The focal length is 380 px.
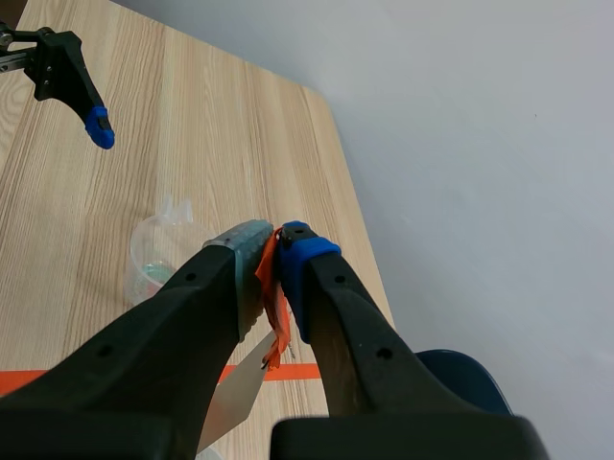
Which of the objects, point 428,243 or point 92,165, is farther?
point 428,243

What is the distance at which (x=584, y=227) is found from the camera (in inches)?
35.44

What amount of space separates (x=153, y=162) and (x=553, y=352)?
4.142ft

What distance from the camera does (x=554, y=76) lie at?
745mm

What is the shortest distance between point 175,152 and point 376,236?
2.298ft

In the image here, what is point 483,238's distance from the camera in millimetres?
1012

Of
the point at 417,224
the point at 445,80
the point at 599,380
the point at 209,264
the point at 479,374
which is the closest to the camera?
the point at 209,264

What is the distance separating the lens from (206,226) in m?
0.535

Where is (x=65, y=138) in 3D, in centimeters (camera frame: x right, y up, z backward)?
(-32.3, 11.7, -48.4)

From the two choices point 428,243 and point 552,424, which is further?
point 552,424

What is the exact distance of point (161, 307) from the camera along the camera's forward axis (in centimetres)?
7.4

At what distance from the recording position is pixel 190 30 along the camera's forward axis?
3.091ft

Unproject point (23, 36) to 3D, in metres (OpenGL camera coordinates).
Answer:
(-0.211, 0.140, -0.270)

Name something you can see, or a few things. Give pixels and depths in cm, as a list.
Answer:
- evenly lit grey wall (480, 144): 87.1 cm

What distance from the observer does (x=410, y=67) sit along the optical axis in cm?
82.7

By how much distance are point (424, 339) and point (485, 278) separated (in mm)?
367

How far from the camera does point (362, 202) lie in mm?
1076

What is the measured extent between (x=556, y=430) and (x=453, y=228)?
97.2 centimetres
